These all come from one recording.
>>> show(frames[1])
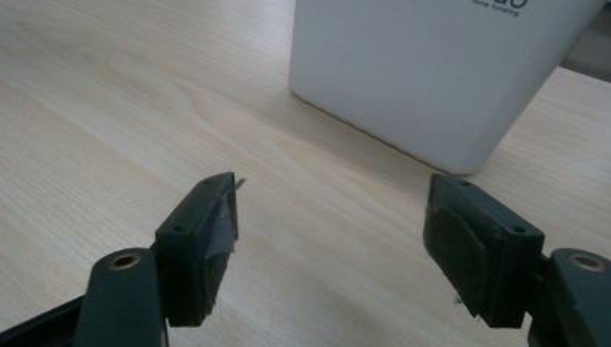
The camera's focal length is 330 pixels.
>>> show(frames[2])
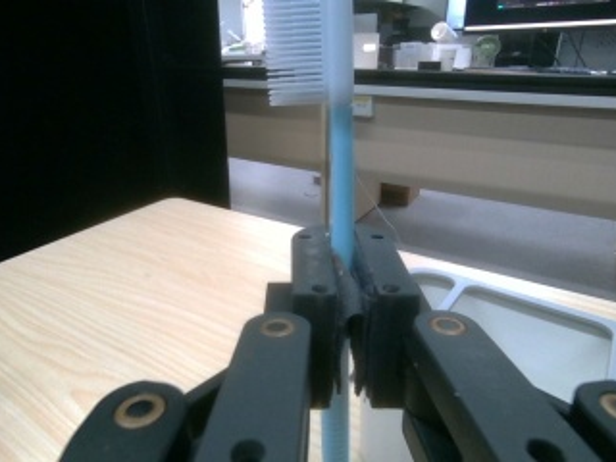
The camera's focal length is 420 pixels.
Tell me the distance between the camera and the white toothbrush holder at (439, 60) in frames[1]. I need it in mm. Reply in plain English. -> It's roughly 163mm from the lens.
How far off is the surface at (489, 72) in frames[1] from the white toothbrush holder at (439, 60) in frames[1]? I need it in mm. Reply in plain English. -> The distance is about 23mm.
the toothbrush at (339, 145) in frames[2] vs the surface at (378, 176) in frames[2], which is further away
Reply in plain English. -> The surface at (378, 176) in frames[2], it's more distant.
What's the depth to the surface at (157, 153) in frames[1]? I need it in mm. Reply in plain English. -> Looks like 173mm.
